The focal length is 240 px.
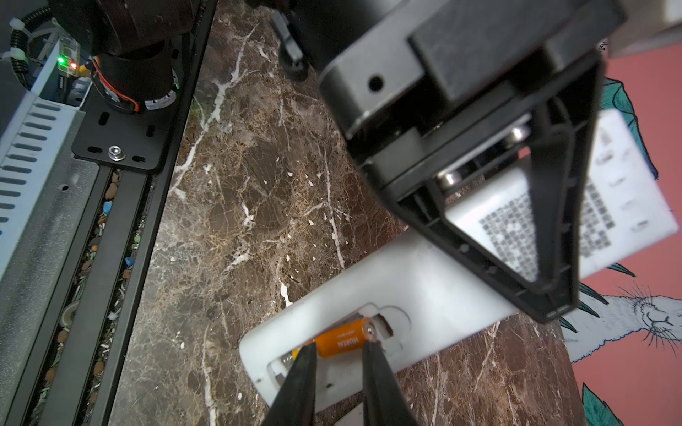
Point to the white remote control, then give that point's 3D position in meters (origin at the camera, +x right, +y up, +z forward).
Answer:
[406, 280], at (0.028, -0.023, 0.098)

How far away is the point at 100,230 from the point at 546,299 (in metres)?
0.339

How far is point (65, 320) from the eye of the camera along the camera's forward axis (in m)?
0.200

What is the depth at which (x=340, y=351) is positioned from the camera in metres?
0.105

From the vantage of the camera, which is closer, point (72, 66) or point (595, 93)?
point (595, 93)

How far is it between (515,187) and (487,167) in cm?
2.2

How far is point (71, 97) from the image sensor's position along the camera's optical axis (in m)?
0.252

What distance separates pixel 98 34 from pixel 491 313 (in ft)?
1.005

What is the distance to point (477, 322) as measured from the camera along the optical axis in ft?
0.321

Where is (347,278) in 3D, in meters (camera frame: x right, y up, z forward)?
(0.004, -0.024, 0.107)

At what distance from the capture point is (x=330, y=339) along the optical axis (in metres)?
0.105

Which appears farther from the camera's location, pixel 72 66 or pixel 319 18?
pixel 72 66

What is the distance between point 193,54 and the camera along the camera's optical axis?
1.061 ft

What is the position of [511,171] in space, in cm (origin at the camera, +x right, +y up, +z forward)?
(6.6, 1.7, 9.0)

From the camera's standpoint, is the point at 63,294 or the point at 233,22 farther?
the point at 233,22

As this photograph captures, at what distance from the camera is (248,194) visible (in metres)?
0.298

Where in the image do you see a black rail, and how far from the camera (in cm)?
[111,258], 22.4 cm

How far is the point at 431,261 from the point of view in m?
0.097

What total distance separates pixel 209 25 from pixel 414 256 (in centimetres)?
43.7
